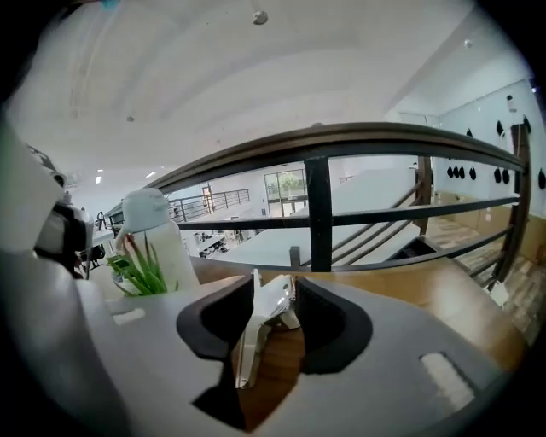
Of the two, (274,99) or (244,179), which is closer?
(274,99)

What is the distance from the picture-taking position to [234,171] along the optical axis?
0.355 metres

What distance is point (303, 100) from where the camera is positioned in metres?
2.985

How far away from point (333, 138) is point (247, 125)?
15.922 feet

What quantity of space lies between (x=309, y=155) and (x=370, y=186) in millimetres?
1749

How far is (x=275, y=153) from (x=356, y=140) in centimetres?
19.4

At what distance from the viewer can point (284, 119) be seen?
381.2 cm

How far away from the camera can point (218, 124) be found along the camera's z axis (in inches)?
144.27

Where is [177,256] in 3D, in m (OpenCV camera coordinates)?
(-0.135, 0.059, 0.158)

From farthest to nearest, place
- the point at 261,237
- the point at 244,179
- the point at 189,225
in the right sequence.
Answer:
the point at 244,179
the point at 261,237
the point at 189,225

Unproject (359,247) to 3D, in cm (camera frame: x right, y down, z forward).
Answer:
(120.2, 43.7, 157.2)

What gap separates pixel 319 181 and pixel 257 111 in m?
4.421

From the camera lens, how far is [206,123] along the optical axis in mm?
3486

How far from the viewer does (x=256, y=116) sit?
3603mm

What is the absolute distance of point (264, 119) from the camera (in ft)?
12.453

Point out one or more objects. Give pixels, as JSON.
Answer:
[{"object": "shiny clip", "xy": [260, 334]}]

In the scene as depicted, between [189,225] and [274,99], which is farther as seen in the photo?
[274,99]

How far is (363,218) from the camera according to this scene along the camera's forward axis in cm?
29.9
